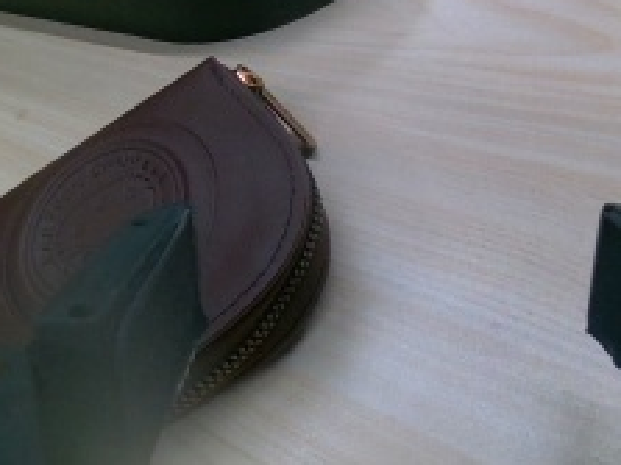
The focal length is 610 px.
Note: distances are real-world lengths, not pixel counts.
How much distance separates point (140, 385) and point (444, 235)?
107 millimetres

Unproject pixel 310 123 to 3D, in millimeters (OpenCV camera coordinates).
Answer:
(0, -36, 201)

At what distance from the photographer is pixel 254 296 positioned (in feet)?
0.448

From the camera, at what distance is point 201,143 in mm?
163

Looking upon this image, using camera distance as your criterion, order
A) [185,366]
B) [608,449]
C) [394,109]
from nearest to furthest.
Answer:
[185,366] < [608,449] < [394,109]

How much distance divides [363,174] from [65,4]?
163mm

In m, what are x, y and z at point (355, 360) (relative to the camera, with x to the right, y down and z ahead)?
(0.012, 0.032, 0.155)

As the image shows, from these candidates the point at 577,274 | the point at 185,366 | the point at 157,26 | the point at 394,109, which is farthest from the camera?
the point at 157,26

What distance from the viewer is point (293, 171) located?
14.9 cm

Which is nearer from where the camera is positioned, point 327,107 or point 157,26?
point 327,107

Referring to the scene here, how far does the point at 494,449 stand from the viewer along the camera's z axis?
13.5 centimetres

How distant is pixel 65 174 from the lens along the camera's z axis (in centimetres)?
17.5

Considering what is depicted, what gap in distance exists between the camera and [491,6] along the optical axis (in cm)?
20.4

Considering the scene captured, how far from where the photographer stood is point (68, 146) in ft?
0.756

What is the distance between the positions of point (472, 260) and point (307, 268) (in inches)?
1.76

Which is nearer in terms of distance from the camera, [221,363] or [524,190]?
[221,363]

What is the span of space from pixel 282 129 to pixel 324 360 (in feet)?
0.199

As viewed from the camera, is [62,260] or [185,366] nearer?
[185,366]

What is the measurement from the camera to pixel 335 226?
17.7 centimetres

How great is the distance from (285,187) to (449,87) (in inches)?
2.99

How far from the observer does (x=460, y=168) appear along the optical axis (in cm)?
17.4

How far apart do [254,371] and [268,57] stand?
11.9cm

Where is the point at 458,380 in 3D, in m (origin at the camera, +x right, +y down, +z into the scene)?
(0.036, 0.035, 0.145)
